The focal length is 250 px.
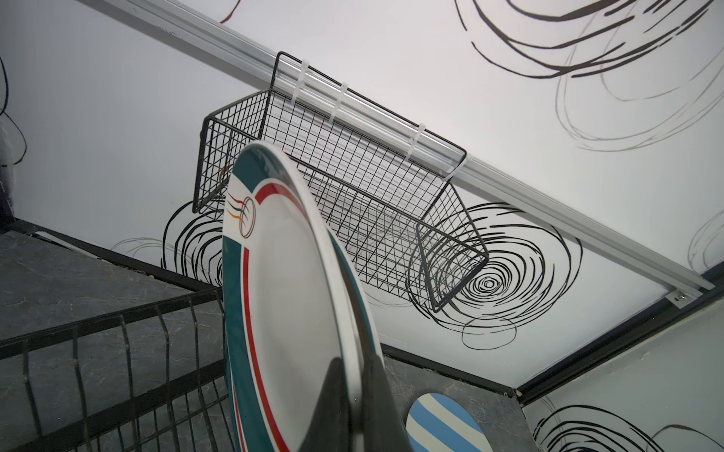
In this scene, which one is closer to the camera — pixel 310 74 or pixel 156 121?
pixel 310 74

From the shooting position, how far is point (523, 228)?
43.3 cm

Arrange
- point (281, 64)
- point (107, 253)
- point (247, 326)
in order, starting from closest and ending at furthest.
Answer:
point (247, 326) → point (281, 64) → point (107, 253)

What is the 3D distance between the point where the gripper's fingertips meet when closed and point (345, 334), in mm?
28

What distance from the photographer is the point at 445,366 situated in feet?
2.060

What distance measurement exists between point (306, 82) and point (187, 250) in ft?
1.300

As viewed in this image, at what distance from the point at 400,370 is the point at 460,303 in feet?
0.626

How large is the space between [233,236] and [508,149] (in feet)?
1.213

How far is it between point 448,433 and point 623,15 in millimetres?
639

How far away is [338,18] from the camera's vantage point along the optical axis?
0.297m

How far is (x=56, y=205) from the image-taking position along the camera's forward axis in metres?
0.458

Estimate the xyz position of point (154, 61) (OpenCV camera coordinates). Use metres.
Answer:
(-0.268, -0.205, 0.339)

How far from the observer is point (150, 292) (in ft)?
1.493

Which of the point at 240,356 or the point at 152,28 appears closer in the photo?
the point at 240,356

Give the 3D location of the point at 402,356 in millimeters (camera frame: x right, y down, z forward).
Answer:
(113, 289, 598)

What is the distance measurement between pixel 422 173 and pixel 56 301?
0.587 metres

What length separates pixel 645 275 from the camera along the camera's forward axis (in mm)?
461

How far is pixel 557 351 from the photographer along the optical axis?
1.937 ft

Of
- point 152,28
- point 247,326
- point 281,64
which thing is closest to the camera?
point 247,326

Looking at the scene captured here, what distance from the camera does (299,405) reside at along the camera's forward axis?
13.8cm

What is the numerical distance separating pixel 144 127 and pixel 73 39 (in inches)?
4.54

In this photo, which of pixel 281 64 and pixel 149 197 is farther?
pixel 149 197

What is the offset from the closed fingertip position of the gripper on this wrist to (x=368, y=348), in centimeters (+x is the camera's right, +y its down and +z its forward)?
(0.4, -1.4, -1.4)

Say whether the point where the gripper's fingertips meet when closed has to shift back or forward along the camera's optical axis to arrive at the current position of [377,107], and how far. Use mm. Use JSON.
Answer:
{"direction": "forward", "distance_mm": 221}

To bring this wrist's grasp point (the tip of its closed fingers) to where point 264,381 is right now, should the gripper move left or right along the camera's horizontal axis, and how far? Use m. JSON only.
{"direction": "left", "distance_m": 0.060}

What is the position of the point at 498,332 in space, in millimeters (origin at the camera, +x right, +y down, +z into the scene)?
(325, 225, 572)

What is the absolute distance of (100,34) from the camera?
327mm
